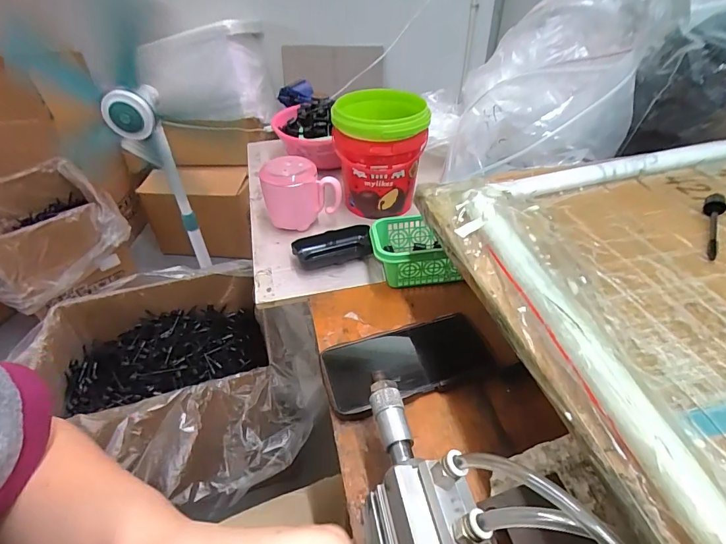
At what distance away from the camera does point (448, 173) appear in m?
0.501

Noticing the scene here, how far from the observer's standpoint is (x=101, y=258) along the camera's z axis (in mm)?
1237

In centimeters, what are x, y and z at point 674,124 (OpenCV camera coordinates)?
(36.1, -17.0, 46.4)

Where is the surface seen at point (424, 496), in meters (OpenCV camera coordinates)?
(0.036, 0.133, 0.237)

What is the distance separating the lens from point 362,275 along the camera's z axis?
0.516 meters

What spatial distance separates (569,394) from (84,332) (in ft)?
3.324

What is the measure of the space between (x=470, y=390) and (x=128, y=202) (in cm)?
168.0

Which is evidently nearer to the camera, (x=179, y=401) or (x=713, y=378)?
(x=713, y=378)

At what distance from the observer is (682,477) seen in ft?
0.573

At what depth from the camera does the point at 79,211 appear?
116.6 cm

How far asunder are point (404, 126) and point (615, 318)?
0.350 m

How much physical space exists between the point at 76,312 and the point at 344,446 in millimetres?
820

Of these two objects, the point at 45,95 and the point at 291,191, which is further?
the point at 45,95

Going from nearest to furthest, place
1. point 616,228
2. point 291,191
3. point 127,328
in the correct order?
1. point 616,228
2. point 291,191
3. point 127,328

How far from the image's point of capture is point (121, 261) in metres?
1.343

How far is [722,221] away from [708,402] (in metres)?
0.202

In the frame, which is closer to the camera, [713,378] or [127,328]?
[713,378]

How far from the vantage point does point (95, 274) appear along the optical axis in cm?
129.9

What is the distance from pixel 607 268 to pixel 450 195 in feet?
0.491

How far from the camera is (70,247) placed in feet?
3.898

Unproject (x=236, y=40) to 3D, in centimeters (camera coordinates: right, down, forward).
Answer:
(-45.0, -82.1, 142.0)

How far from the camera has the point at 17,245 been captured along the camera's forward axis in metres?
1.109

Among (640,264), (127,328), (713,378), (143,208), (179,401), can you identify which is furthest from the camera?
(143,208)
